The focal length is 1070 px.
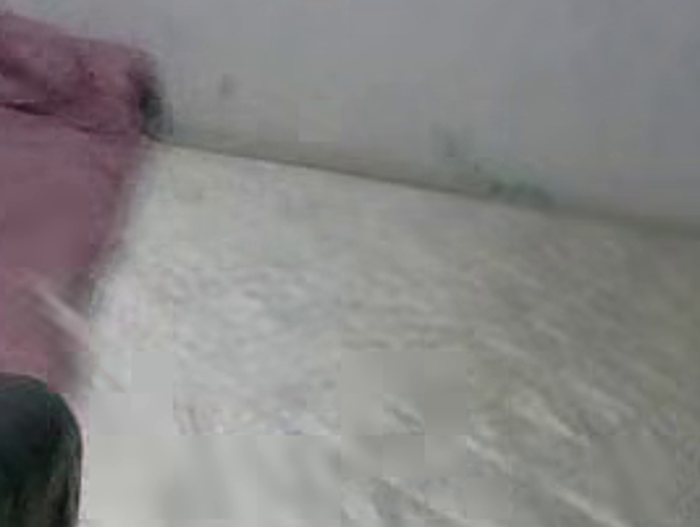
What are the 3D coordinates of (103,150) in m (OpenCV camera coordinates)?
(-0.268, -0.120, 1.175)

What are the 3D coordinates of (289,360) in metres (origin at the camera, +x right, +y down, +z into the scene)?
(-0.053, 0.085, 0.920)

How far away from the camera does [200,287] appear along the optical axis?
1.01m

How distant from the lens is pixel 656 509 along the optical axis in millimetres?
827

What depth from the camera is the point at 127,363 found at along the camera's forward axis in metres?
0.86

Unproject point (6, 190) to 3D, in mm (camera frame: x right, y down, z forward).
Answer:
(-332, -69, 1037)

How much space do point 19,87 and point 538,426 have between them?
2.302ft

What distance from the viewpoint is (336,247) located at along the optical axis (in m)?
1.17

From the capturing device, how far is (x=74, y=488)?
0.335ft

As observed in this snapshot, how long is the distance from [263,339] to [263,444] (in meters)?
0.17

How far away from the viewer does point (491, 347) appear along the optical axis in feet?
3.38

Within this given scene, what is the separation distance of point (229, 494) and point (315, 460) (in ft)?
0.28

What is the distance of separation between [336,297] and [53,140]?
0.36m

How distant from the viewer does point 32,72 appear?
121.9 centimetres

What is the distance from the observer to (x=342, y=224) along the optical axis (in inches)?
48.86

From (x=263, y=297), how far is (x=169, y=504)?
0.34 meters

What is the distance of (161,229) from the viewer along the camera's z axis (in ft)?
3.65
